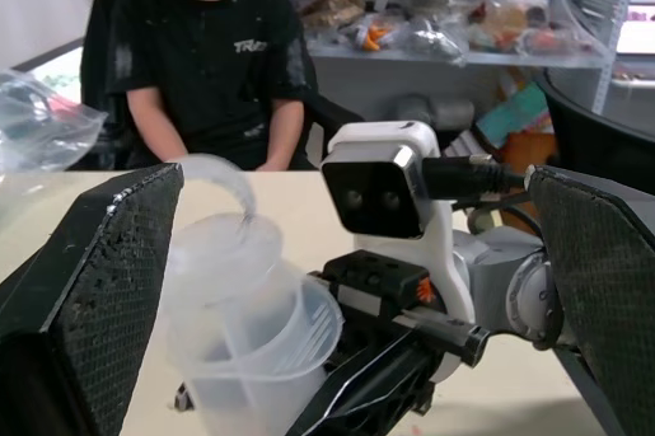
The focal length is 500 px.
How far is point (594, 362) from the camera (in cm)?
7.9
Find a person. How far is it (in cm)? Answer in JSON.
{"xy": [205, 55], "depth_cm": 106.3}
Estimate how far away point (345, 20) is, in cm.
149.4
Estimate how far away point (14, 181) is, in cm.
54.4
